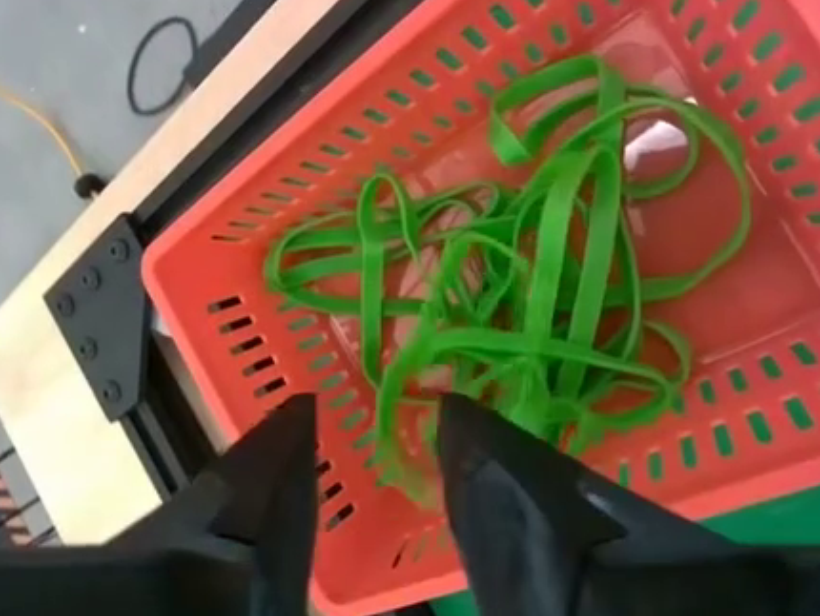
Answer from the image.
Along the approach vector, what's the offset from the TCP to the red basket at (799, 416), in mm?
The red basket at (799, 416) is 11 mm ahead.

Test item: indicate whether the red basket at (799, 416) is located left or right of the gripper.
Right, that's it.

